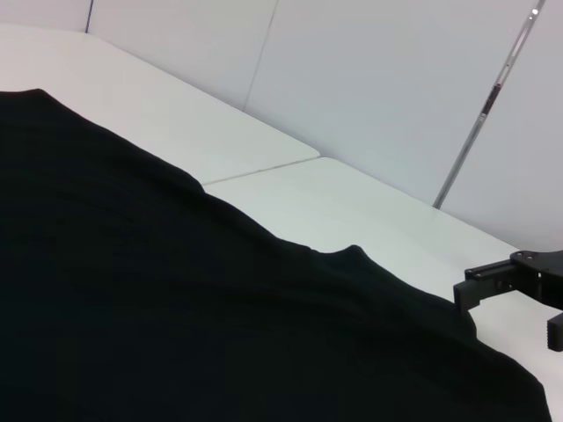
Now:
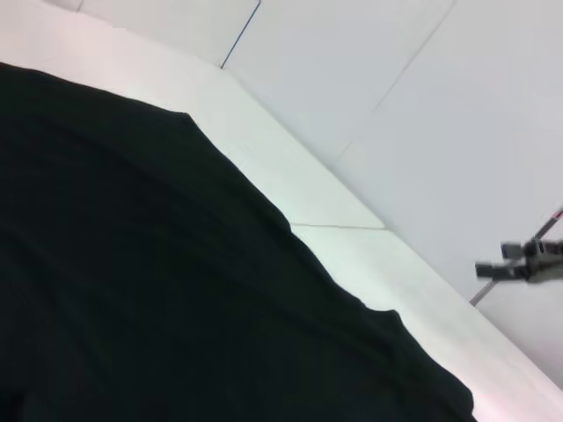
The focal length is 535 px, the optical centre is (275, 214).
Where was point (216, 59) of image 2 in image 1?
[75, 23]
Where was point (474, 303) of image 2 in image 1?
[438, 206]
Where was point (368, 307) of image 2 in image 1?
[321, 252]
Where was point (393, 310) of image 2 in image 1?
[353, 245]
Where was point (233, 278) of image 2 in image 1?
[131, 276]
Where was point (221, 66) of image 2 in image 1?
[85, 30]
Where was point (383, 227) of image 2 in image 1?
[318, 155]
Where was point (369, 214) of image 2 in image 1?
[300, 146]
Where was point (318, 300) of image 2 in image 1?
[257, 264]
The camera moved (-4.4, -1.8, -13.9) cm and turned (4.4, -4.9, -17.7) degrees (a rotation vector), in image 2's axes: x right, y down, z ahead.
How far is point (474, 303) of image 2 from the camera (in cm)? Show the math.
In image 1: (438, 206)
Lens distortion: small
Corrected for the turn = (438, 206) rotated by (-4.4, 4.9, 17.7) degrees = (478, 306)
Shift in x = 478 - 474 = 4 px, too small to triangulate
Estimated depth ≈ 96.6 cm
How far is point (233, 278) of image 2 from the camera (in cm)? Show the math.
In image 1: (131, 276)
Lens distortion: small
Corrected for the turn = (131, 276) rotated by (-4.4, 4.9, 17.7) degrees = (159, 276)
Shift in x = 159 - 233 = -74 px
Pixels from centre = 159 - 275 = -116 px
Depth = (focal length × move right - pixels from centre × move ahead) / shift = (535 × (-4.4) - (-116) × (-13.9)) / (-74) = (-2354 - 1612.4) / (-74) = -3966.4 / (-74) = 53.6 cm
